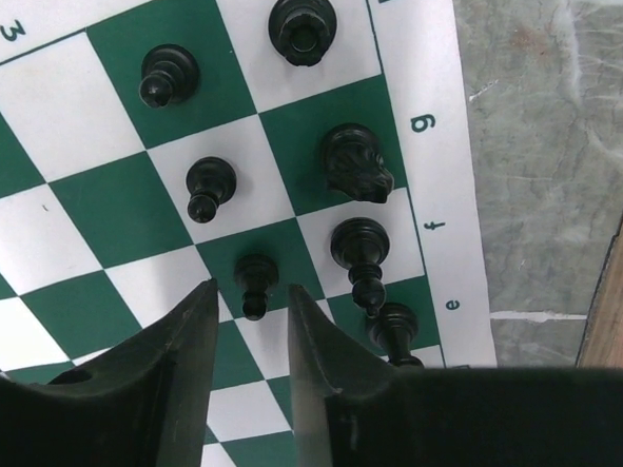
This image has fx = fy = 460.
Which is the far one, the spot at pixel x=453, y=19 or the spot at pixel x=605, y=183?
spot at pixel x=605, y=183
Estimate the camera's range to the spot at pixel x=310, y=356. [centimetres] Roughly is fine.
9
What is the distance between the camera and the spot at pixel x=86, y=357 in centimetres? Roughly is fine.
19
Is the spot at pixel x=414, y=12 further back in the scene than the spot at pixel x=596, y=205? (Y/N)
N
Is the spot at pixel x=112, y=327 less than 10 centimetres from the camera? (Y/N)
N
